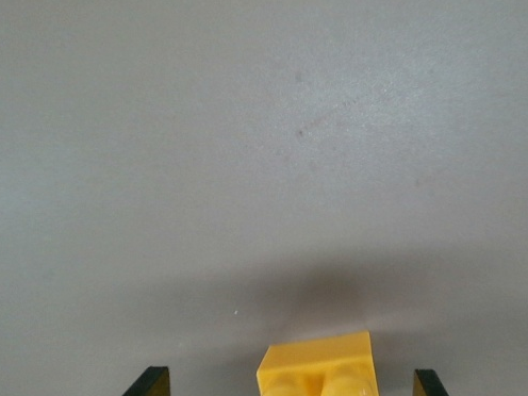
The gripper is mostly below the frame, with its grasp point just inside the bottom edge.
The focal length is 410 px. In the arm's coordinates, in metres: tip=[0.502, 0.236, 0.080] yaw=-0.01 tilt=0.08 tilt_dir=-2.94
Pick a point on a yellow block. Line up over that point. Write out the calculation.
Yellow block: at (314, 379)
Where the gripper would land: (313, 310)
Offset right in the picture ≈ 0.003 m
Offset up in the picture ≈ -0.025 m
Picture right, in the arm's axes = (cos(yaw), sin(yaw)) = (cos(-0.01), sin(-0.01)) = (1.000, -0.010)
Picture up, in the arm's axes = (-sin(yaw), cos(yaw)) = (0.010, 1.000)
Move = offset right × picture right + offset up × picture up = 0.003 × (1.000, -0.010) + (-0.025) × (0.010, 1.000) = (0.003, -0.025) m
Goal = tip + move = (0.502, 0.236) + (0.003, -0.025) = (0.505, 0.211) m
Distance to move = √(0.003² + (-0.025)²) = 0.025 m
Already lined up (within 0.02 m)? 0.025 ≥ 0.02, so no
